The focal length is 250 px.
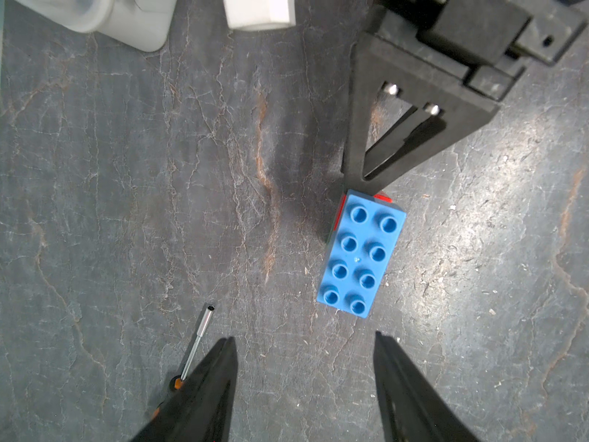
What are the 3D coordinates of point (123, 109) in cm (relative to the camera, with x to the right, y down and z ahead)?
(-17.0, -10.4, 24.8)

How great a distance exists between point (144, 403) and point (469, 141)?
0.463m

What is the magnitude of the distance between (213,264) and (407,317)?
204 mm

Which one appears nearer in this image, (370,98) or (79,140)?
(370,98)

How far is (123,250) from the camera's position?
0.285 metres

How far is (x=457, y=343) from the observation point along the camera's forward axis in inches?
9.34

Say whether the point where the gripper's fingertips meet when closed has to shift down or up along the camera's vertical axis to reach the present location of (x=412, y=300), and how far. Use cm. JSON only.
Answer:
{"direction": "down", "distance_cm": 2.3}

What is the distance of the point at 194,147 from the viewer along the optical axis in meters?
0.243

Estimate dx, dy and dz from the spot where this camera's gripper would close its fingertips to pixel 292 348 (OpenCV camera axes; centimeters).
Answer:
(-0.5, 8.2, 17.7)

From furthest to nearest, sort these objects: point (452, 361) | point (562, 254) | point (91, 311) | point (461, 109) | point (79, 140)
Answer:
point (91, 311)
point (79, 140)
point (452, 361)
point (562, 254)
point (461, 109)

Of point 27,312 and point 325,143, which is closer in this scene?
point 325,143

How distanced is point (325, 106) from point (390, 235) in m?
0.133

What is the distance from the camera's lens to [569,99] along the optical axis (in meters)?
0.179

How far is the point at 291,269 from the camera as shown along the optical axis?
0.252 metres

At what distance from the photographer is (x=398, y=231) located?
12.7 centimetres

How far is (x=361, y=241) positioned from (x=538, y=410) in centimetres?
27.9

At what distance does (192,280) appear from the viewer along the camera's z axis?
10.90 inches

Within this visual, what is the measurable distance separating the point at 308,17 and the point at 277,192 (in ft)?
0.458

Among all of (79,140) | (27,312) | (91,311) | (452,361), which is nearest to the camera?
(452,361)

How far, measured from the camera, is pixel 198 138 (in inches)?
9.44

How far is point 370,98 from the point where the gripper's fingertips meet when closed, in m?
0.107

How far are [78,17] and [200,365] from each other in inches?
8.46

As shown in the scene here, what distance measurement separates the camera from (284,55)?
0.687ft

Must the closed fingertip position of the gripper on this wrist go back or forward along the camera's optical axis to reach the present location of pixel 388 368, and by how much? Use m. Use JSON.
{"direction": "back", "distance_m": 0.017}

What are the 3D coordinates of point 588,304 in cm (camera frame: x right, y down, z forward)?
(25.6, 6.8, 20.8)

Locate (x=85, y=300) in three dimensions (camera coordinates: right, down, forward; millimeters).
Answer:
(-256, 90, 311)

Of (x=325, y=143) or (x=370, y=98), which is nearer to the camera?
(x=370, y=98)
